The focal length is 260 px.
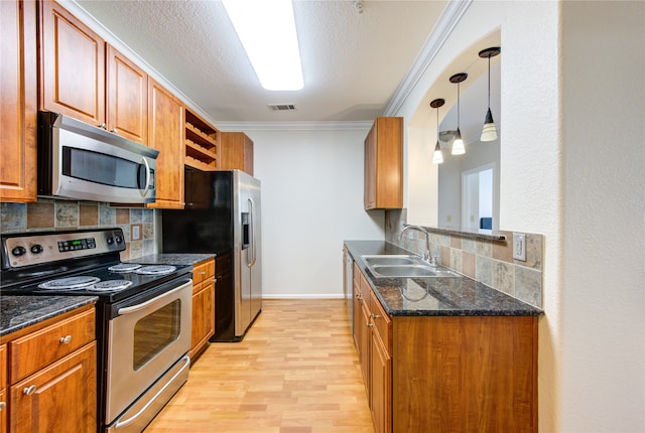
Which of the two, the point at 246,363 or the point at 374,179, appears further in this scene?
the point at 374,179

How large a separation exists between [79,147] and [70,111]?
221 mm

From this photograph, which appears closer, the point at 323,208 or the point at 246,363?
the point at 246,363

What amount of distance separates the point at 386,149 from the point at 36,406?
9.74 ft

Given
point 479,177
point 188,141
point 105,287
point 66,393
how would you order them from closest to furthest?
point 66,393 → point 105,287 → point 188,141 → point 479,177

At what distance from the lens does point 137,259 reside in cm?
232

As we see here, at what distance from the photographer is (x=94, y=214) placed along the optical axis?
6.43ft

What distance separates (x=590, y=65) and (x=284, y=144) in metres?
3.29

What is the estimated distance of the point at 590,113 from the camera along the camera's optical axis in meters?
0.96

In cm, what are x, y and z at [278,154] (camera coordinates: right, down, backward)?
(-64, -90, -383)

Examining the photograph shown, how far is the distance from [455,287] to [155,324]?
180cm

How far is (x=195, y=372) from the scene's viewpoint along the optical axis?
6.96 feet

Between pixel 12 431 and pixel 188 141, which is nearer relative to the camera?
pixel 12 431

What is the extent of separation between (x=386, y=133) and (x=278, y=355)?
2.47 meters

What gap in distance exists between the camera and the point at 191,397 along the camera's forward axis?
6.03 ft

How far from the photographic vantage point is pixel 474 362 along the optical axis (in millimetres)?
1083

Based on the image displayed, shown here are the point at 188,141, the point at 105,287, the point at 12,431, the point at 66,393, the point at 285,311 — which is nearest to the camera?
the point at 12,431

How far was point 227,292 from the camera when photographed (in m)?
2.62

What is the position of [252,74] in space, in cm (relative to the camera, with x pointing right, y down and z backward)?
(-66, -134, -246)

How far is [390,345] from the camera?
3.63ft

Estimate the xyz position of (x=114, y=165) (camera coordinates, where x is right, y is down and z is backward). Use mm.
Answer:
(-1301, -318, -1641)

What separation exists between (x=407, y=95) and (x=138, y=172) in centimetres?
250

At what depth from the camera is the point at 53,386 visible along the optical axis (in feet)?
3.56
